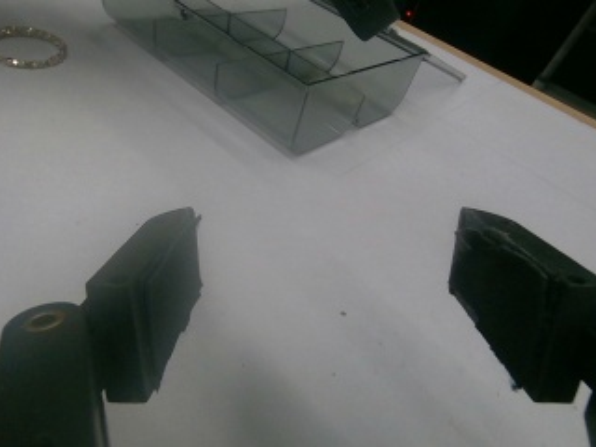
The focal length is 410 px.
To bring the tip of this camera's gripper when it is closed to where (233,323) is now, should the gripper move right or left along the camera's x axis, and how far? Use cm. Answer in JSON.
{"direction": "left", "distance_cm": 3.0}

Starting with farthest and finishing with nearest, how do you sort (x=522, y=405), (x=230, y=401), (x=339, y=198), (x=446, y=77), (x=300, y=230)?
(x=446, y=77), (x=339, y=198), (x=300, y=230), (x=522, y=405), (x=230, y=401)

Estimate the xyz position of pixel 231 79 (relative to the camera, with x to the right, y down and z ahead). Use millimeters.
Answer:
(-36, -79, 221)

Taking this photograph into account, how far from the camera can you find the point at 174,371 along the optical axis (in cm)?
12.5

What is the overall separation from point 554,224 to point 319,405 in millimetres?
189

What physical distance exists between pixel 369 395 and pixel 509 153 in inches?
8.92

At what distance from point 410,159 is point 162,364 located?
8.23 inches

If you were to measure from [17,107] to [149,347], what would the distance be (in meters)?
0.183

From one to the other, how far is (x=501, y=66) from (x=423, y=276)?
1.631m

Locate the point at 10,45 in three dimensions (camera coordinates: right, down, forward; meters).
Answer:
(-0.166, -0.103, 0.230)

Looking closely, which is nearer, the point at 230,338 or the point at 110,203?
the point at 230,338

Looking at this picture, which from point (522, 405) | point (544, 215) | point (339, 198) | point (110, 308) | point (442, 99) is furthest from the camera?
point (442, 99)

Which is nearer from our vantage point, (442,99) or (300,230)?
(300,230)

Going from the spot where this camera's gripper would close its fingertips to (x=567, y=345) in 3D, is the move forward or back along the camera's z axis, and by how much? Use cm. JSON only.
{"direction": "back", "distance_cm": 4.5}

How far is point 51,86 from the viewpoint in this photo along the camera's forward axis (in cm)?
21.2

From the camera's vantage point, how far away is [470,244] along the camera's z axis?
0.087 meters

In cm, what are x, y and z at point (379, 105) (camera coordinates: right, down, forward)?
(5.2, -7.6, 26.0)

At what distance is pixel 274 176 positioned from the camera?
205 millimetres

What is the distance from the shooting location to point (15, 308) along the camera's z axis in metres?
0.126

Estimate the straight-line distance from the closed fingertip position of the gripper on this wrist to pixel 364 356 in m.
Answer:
0.055

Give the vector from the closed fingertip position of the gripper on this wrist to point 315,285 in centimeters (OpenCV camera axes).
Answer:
(-0.1, 1.8, 5.0)

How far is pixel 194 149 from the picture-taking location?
0.204m

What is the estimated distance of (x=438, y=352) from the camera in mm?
154

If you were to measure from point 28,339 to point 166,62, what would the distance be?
23.5cm

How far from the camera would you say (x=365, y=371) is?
141 mm

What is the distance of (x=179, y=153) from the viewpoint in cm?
20.0

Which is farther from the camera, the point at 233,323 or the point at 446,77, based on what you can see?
the point at 446,77
